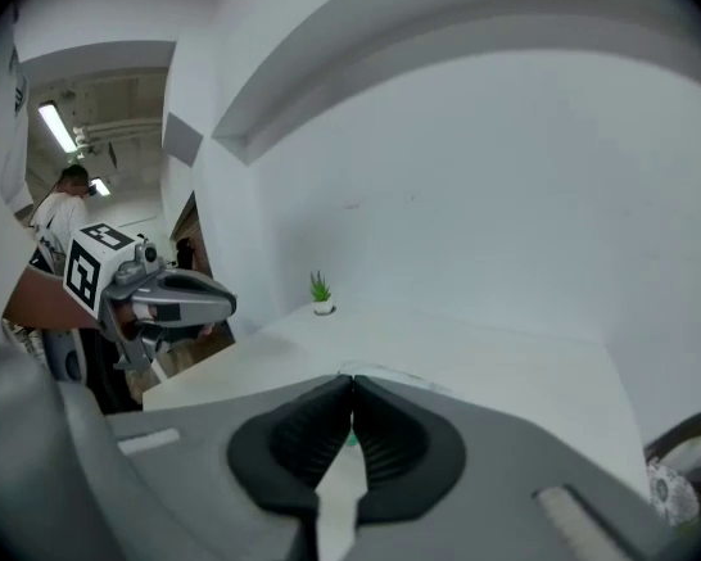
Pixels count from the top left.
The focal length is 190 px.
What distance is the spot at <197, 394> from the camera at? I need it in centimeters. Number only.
28.4

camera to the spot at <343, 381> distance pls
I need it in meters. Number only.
0.105

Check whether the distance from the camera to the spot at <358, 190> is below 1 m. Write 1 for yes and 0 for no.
1

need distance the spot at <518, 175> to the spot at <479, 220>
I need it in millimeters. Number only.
115

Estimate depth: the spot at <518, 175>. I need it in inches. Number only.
10.3

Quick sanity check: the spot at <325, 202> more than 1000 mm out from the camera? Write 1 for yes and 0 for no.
0

